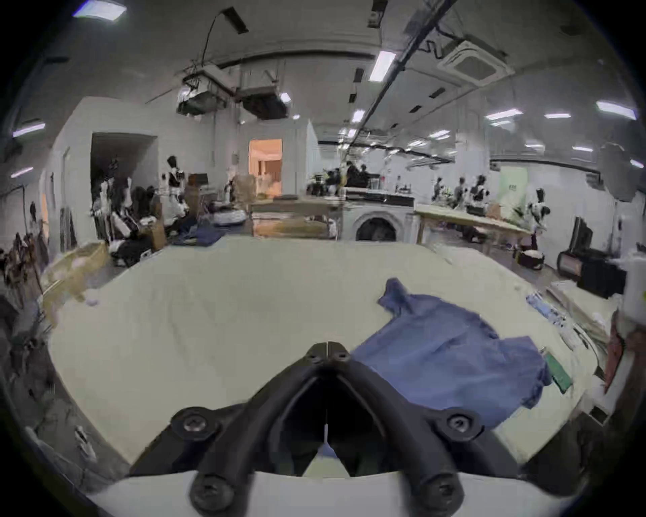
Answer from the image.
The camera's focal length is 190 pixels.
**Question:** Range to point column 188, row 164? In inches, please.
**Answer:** Point column 188, row 164 is at a depth of 159.8 in.

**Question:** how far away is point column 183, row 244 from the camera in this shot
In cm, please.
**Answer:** The range from the camera to point column 183, row 244 is 85.2 cm.

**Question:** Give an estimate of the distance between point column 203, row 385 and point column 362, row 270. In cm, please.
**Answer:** The distance from point column 203, row 385 to point column 362, row 270 is 63.0 cm.

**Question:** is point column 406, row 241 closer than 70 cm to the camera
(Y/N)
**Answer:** N

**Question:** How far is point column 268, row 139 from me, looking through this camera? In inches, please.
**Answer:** In camera coordinates, point column 268, row 139 has a depth of 209.7 in.

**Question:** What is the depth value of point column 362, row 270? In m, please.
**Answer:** Along the camera's viewing axis, point column 362, row 270 is 0.728 m out.

